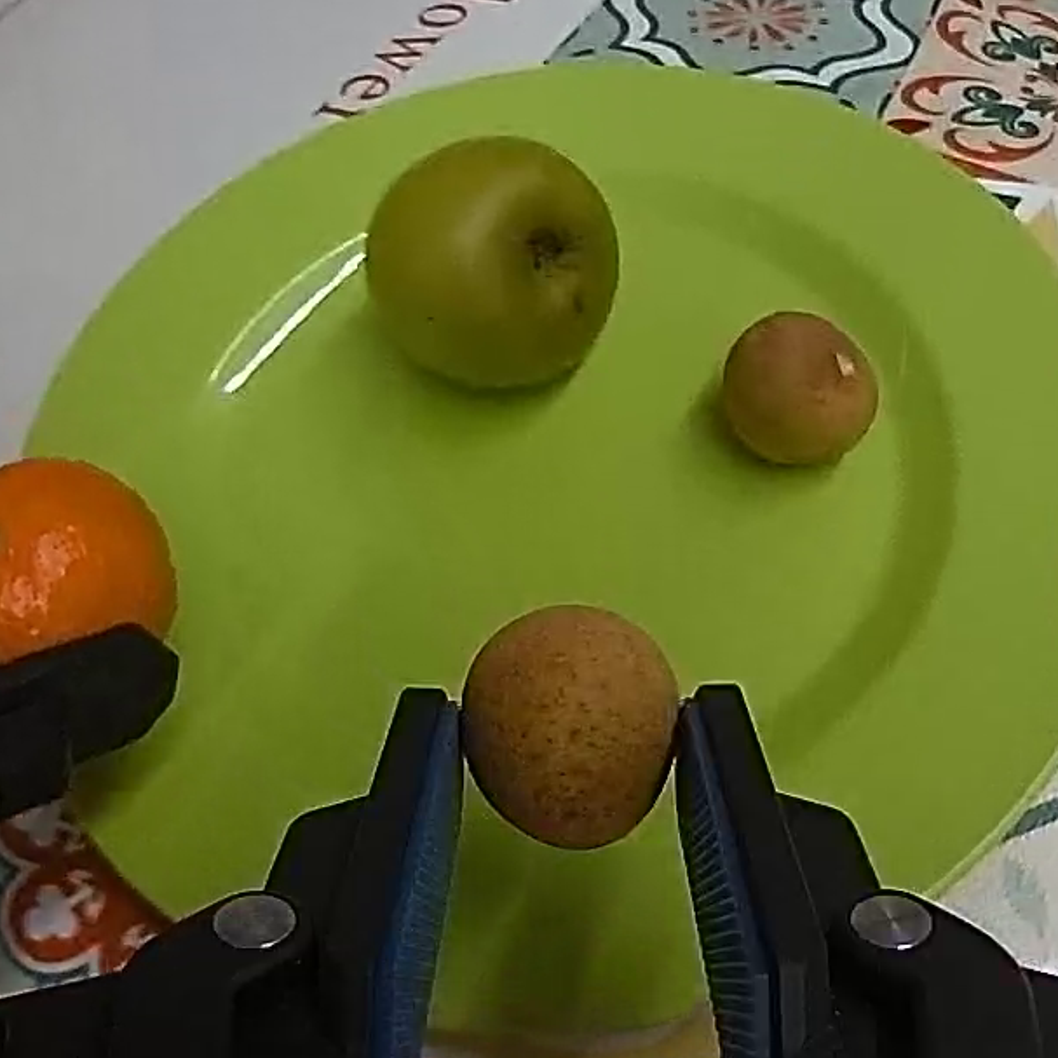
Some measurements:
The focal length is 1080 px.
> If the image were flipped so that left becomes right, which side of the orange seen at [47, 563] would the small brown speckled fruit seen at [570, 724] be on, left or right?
left
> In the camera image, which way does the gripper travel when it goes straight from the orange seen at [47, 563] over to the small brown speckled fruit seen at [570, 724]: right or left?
right
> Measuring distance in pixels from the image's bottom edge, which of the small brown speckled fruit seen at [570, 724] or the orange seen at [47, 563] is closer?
the small brown speckled fruit
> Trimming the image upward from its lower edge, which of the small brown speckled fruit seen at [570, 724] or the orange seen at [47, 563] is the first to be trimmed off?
the small brown speckled fruit
